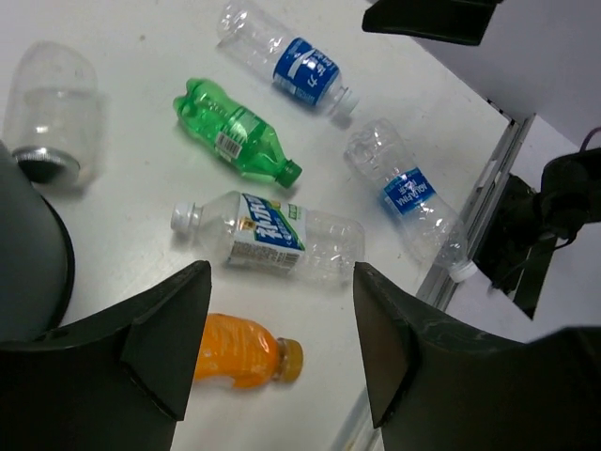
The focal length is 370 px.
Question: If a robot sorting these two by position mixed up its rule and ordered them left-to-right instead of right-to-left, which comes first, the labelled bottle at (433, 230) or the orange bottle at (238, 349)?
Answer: the orange bottle

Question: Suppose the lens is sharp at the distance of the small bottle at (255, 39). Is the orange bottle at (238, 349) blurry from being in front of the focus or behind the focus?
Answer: in front of the focus

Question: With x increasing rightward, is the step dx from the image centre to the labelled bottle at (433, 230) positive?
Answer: yes

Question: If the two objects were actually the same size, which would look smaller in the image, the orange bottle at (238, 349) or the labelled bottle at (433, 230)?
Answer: the labelled bottle

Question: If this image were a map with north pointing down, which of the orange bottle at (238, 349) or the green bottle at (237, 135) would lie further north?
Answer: the orange bottle

